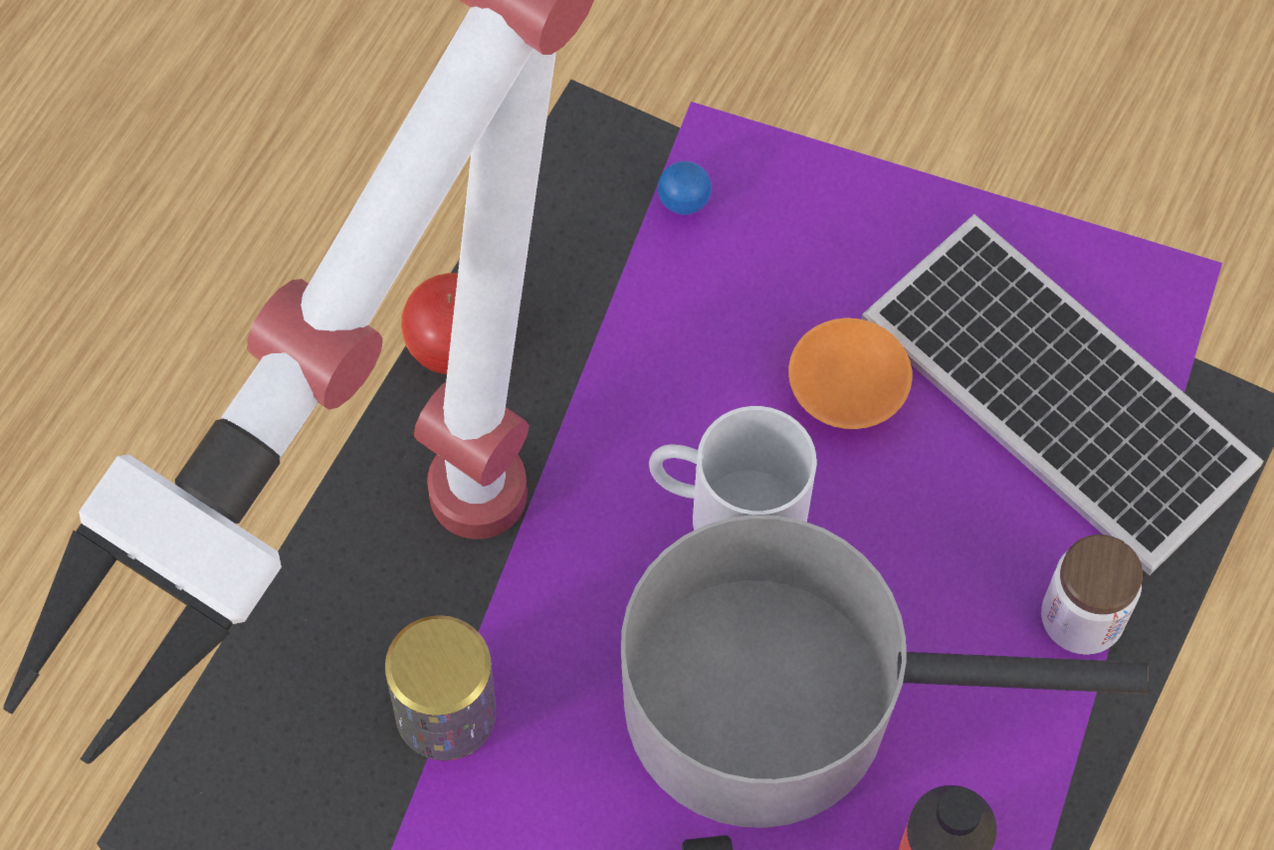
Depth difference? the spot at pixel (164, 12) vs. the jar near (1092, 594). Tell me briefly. Looks like 1.39 metres.
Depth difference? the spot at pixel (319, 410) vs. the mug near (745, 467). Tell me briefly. Looks like 1.03 metres.
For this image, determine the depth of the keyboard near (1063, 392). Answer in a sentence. The depth is 2.08 metres.
